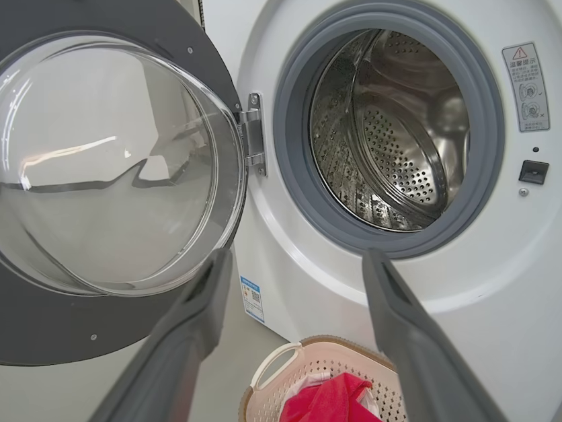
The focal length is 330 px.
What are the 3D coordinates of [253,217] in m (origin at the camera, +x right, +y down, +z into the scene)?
(-0.058, 0.013, 0.656)

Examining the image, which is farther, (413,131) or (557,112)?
(413,131)

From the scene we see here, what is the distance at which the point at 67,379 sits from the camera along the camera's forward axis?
69.2 cm

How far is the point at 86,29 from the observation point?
0.348 meters

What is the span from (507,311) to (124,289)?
465 millimetres

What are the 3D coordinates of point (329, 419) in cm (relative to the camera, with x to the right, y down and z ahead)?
(6.8, 29.8, 45.0)

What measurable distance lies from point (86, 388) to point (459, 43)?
2.856 ft

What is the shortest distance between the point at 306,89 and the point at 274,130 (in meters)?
0.082

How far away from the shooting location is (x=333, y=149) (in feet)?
2.705

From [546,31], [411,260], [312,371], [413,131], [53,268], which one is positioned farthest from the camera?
[413,131]

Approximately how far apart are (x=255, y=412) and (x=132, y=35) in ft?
1.746

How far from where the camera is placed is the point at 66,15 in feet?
1.091

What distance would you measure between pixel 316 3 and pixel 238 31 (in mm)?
144

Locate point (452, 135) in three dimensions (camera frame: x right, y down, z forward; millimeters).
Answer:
(362, -159, 701)

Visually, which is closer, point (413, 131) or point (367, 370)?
point (367, 370)

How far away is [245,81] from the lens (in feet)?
1.855

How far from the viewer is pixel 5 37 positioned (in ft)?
0.978

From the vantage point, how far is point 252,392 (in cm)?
48.4

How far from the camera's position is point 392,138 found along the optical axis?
79.8 centimetres

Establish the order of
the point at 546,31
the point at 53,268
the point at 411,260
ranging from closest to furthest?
the point at 546,31, the point at 53,268, the point at 411,260

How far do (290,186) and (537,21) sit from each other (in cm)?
38.3

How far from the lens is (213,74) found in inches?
19.09
